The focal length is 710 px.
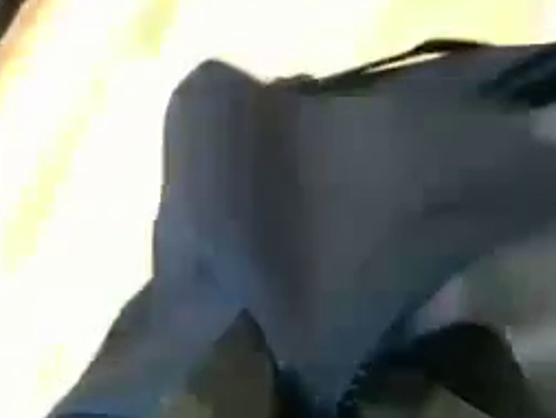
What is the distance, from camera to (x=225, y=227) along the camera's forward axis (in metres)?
0.111

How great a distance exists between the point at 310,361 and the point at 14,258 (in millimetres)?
384

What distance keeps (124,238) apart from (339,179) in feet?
1.042

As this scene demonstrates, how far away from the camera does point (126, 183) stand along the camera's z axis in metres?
0.427

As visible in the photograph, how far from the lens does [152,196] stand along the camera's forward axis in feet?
1.365

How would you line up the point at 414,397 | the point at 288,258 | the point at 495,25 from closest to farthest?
the point at 414,397 → the point at 288,258 → the point at 495,25

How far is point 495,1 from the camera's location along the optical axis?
0.398 m

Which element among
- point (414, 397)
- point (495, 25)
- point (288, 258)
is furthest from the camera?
point (495, 25)

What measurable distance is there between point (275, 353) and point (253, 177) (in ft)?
0.118

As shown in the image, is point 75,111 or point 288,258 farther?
point 75,111

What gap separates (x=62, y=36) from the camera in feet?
1.680

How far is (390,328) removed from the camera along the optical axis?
8.7 centimetres

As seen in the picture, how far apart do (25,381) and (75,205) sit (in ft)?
0.360

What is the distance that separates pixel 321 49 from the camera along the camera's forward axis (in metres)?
0.424

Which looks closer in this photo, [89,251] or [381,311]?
[381,311]

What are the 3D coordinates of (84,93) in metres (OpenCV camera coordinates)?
(-0.132, -0.079, 0.475)

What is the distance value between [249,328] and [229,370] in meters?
0.014

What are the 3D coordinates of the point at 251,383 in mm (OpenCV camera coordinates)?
(-3, 18, 76)

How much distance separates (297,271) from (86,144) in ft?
1.246

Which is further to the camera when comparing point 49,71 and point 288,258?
point 49,71

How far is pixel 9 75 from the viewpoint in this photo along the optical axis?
512mm

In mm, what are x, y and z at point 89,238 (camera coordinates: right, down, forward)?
(-113, 18, 418)

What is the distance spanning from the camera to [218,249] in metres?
0.111
